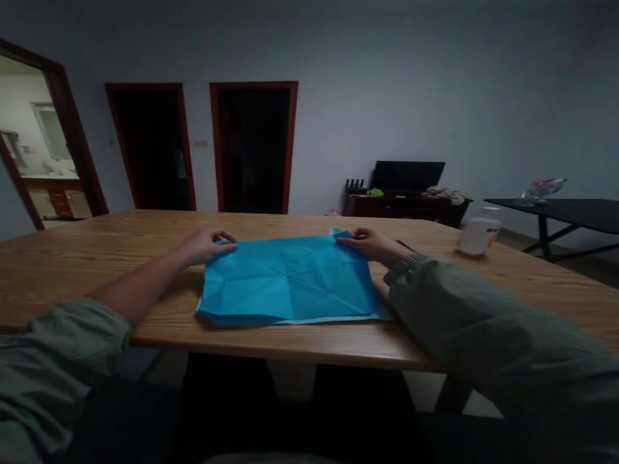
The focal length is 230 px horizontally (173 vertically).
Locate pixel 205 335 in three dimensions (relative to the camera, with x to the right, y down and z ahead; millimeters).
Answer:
(-135, 178, 273)

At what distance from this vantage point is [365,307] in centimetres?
35.8

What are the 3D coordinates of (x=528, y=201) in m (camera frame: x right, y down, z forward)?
(1.317, -0.251, 1.695)

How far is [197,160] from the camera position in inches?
91.34

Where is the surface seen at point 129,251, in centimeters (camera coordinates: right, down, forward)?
(-44.0, 6.6, 47.8)

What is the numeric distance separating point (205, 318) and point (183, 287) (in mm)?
104

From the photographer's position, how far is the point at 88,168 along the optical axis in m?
1.78

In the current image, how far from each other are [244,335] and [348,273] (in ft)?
0.66

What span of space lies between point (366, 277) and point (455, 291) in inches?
4.92

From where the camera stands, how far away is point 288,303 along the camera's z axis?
0.35 m

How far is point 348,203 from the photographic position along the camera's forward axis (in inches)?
99.87

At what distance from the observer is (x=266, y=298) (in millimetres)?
349

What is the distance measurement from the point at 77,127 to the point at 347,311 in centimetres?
277.3

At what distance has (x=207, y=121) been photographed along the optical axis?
84.61 inches

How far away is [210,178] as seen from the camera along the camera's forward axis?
2401 millimetres

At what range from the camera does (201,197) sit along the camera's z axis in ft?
8.26
